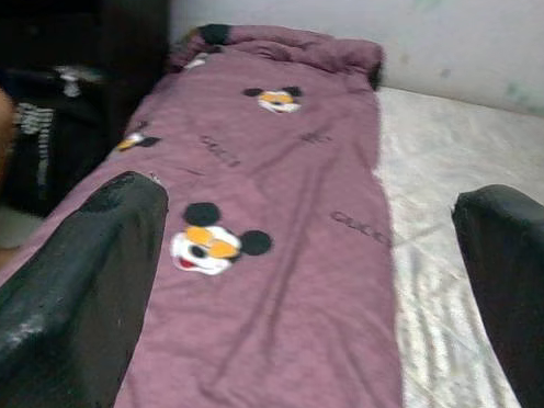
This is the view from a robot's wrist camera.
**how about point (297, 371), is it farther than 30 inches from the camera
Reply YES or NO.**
NO

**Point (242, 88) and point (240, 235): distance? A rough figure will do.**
about 19 inches

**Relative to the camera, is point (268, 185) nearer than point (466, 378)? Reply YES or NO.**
NO

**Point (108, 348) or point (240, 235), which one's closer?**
point (108, 348)

